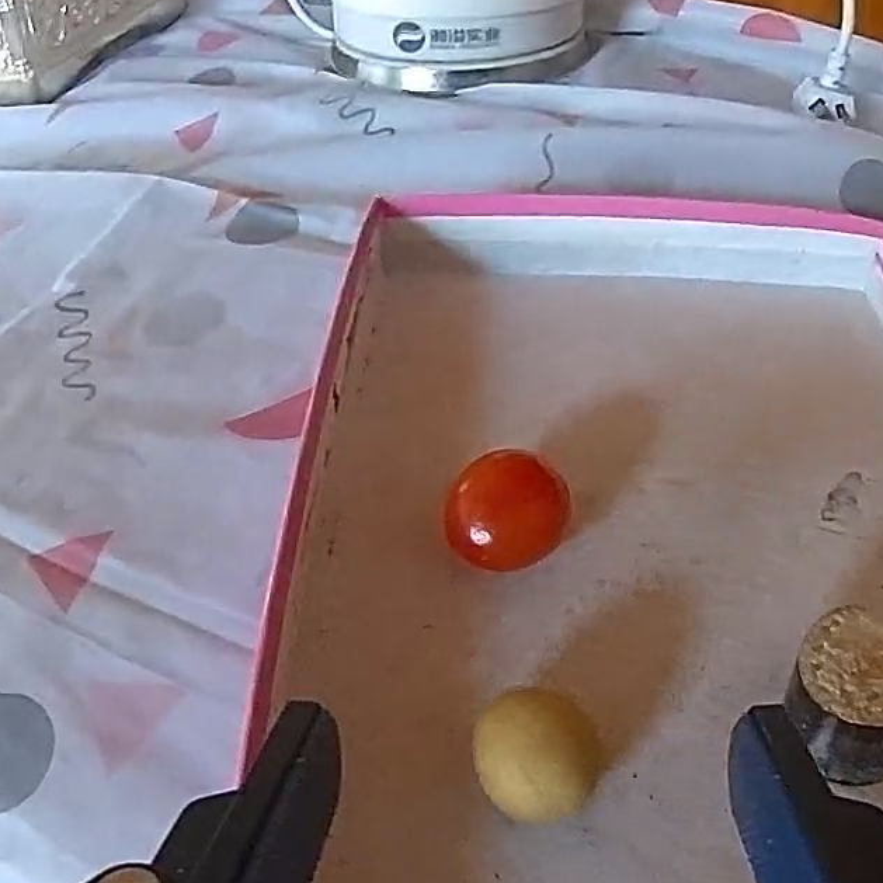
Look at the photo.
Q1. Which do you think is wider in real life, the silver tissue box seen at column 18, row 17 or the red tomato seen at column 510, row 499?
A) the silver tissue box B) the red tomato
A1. A

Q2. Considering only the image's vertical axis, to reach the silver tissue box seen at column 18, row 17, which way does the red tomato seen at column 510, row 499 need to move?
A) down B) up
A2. B

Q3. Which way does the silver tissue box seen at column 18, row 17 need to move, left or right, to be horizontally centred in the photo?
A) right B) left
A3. A

